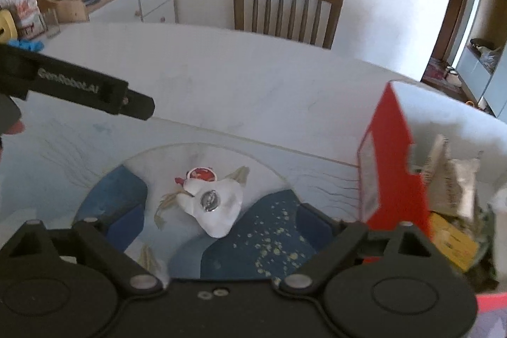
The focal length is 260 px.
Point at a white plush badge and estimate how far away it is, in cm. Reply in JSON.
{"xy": [216, 204], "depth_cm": 22.2}
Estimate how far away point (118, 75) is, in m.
0.426
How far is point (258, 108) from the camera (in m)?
0.362
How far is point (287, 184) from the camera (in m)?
0.277
